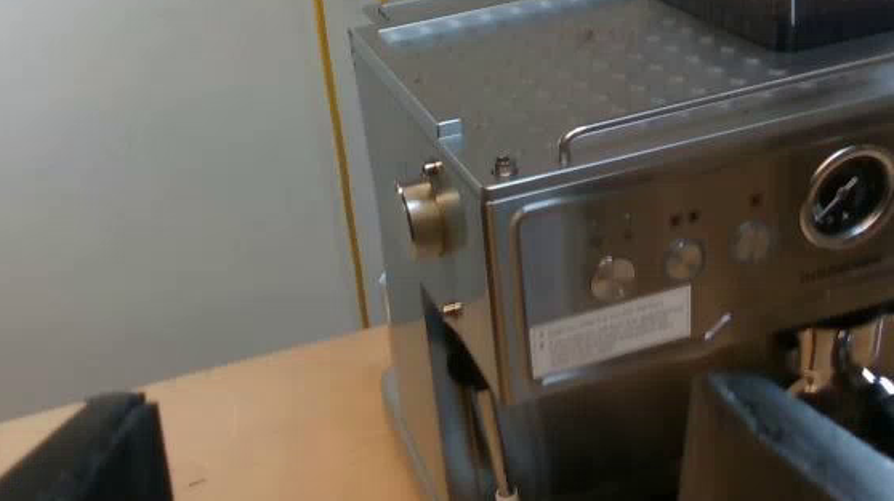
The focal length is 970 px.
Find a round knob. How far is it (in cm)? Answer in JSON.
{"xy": [614, 272], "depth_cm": 37.1}
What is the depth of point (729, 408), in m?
0.103
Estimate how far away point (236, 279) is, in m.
1.304
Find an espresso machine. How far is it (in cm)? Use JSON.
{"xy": [632, 168], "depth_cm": 35.3}
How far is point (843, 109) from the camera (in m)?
0.366
